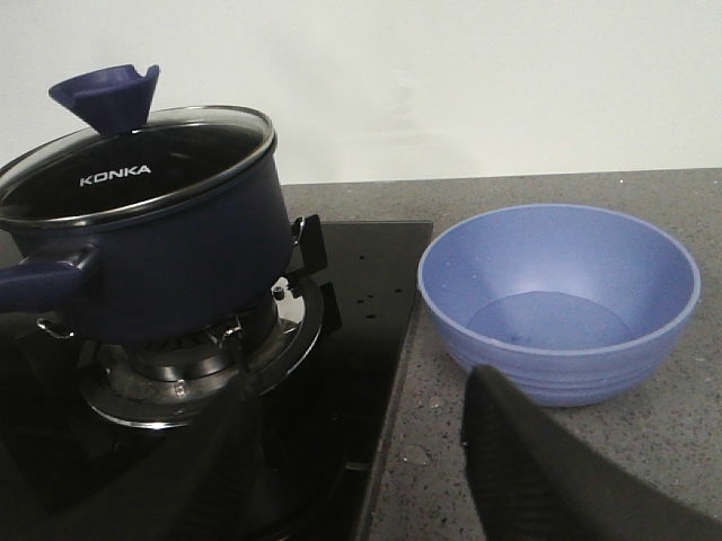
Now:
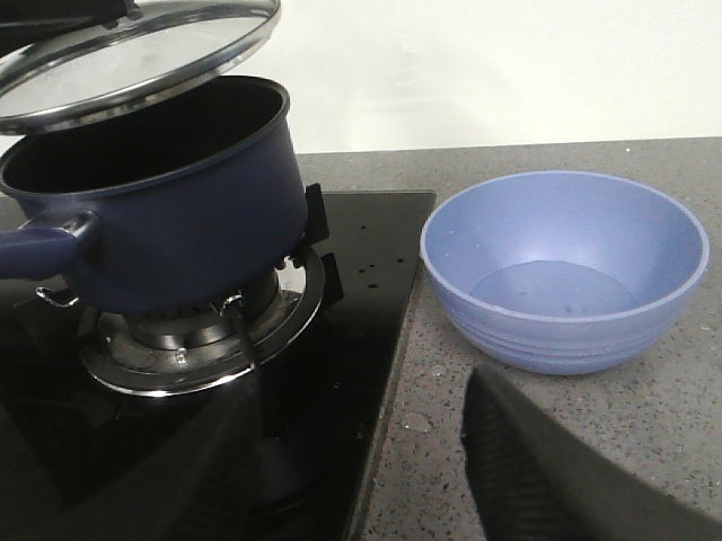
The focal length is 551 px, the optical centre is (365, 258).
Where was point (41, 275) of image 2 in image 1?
[43, 307]
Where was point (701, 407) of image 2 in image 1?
[697, 439]
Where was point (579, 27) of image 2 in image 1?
[571, 63]
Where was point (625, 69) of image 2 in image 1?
[617, 103]
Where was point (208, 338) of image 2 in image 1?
[207, 369]
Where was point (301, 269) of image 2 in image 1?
[300, 299]
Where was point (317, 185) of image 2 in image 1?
[316, 215]
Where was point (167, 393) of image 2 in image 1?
[166, 425]
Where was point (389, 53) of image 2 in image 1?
[387, 88]
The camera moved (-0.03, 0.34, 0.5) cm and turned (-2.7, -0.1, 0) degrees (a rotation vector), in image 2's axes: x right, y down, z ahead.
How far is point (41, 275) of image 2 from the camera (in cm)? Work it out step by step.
In image 1: (43, 307)
Lens distortion: small
Without the rotation = (43, 307) rotated by (2.7, 0.1, 0) degrees = (45, 281)
Shift in y = 281 - 275 = 6 px, too small to triangulate
Estimated depth ≈ 25.3 cm
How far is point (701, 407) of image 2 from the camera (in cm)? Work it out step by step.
In image 1: (697, 439)
Lens distortion: small
Without the rotation = (697, 439) rotated by (2.7, 0.1, 0) degrees = (694, 411)
Shift in x = 694 - 701 = -7 px, too small to triangulate
Estimated depth ≈ 28.7 cm
